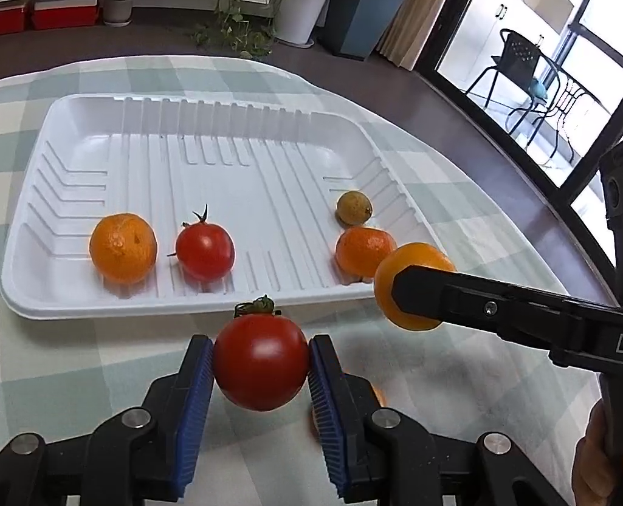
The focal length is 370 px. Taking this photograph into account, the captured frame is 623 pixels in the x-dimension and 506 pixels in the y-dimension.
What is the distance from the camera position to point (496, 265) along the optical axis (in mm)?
345

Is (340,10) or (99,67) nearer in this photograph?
(99,67)

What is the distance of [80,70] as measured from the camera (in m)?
0.33

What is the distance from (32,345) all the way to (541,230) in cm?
208.2

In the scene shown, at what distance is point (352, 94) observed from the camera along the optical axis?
6.031 ft

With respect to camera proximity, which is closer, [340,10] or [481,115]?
[340,10]

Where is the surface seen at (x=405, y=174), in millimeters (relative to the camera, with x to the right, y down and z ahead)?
(102, -83, 390)

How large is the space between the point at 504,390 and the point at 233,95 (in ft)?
1.25

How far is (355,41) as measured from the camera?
6.951 ft

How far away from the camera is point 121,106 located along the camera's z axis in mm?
264

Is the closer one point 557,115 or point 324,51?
point 324,51

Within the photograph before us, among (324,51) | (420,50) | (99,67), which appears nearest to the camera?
(99,67)

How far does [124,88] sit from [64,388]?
30.5cm

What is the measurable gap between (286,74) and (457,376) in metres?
0.42

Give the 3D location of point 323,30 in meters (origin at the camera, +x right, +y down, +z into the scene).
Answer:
(0.117, -1.444, 2.156)

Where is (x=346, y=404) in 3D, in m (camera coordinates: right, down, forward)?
(0.010, 0.038, 0.088)

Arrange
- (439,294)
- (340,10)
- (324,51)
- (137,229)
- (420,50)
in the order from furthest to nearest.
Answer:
(420,50)
(324,51)
(340,10)
(137,229)
(439,294)

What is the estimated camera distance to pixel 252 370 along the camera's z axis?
0.357 ft

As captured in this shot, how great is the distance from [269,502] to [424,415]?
10.8 centimetres

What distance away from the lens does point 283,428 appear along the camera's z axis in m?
0.18

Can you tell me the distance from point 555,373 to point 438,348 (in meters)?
0.15

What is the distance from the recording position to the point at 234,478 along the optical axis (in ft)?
0.50

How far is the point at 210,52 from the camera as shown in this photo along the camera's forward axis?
162.1 cm
